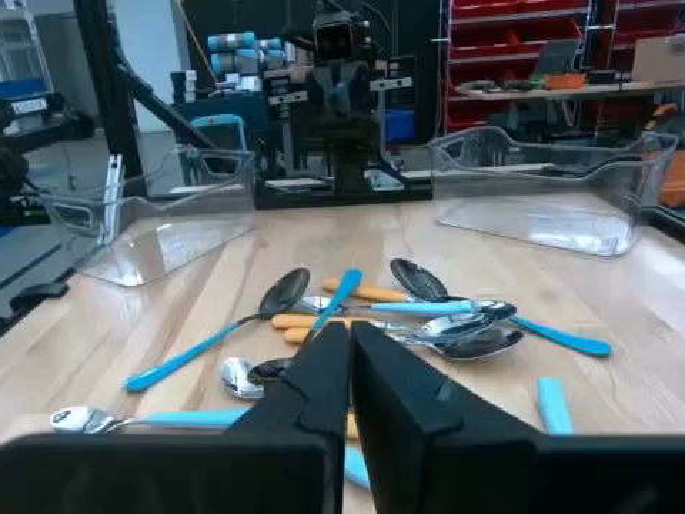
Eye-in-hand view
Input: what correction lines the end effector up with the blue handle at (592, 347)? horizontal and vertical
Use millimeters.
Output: Needs 215 mm to the right and 133 mm down to point at the blue handle at (592, 347).
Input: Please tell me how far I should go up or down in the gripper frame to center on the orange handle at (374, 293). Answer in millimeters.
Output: The gripper's vertical error to the orange handle at (374, 293), expressed in its own frame, is 136 mm down.
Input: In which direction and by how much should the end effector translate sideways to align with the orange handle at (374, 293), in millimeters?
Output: For the orange handle at (374, 293): 61 mm to the right.
